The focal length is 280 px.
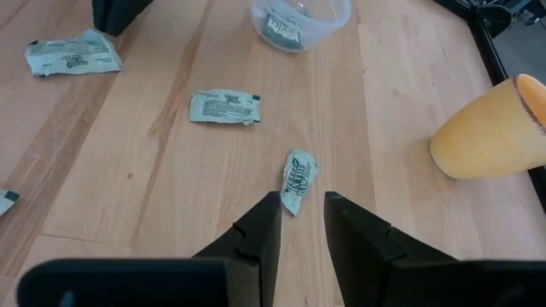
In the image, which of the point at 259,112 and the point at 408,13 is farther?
the point at 408,13

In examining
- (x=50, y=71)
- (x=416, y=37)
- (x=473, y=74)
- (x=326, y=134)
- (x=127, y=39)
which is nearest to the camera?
(x=50, y=71)

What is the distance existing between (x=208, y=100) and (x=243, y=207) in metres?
0.089

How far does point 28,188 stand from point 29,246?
3.2 cm

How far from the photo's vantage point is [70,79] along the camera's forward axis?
185 mm

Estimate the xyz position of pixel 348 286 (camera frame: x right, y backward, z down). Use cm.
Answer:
(2.1, -8.0, 3.8)

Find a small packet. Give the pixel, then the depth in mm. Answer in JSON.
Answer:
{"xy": [298, 178], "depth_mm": 226}

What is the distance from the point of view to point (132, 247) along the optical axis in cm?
16.0

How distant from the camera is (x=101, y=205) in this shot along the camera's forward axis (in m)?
0.162

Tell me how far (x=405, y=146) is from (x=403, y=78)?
0.117 meters

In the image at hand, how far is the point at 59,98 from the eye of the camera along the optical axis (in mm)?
177

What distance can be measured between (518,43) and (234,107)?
5.176 meters

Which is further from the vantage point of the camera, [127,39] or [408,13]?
[408,13]

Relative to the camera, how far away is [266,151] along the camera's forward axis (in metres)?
0.228

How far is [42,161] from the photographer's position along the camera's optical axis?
0.159 m

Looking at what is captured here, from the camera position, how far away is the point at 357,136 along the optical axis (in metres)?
0.283

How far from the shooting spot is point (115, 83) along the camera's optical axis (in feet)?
0.649

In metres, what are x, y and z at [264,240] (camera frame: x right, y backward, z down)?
(-0.003, -0.066, 0.020)
